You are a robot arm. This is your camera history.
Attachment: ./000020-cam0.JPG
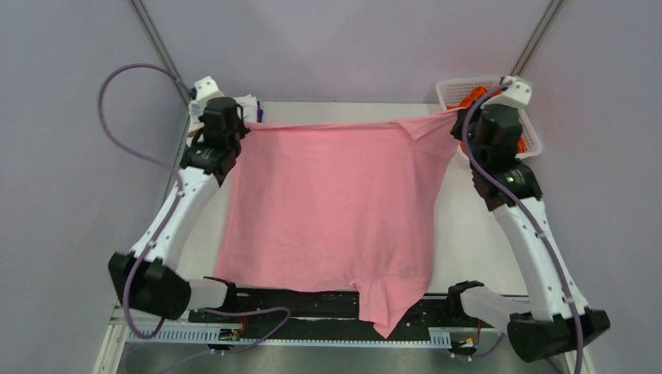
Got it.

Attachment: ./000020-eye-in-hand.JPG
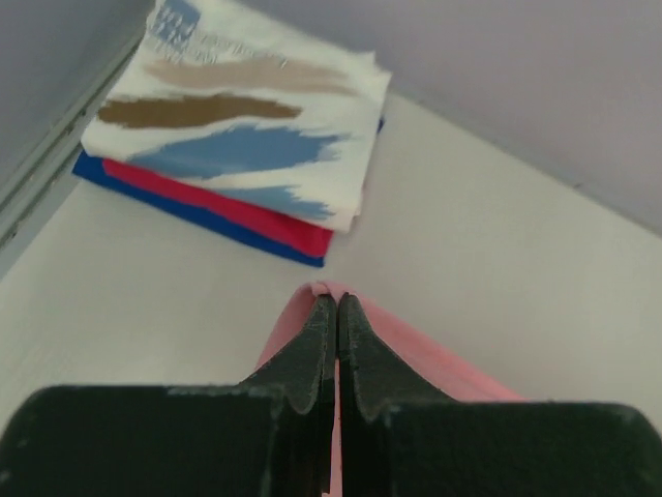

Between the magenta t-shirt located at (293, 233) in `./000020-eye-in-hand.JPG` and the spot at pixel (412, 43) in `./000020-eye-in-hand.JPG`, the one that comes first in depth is the magenta t-shirt located at (293, 233) in `./000020-eye-in-hand.JPG`.
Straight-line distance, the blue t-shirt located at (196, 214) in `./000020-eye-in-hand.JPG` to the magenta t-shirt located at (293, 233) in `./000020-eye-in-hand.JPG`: 4 inches.
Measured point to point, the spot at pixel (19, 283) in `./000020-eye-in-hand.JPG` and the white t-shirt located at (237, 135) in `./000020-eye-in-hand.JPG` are 9 inches apart.
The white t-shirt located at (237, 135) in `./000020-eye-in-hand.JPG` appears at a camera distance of 15 inches.
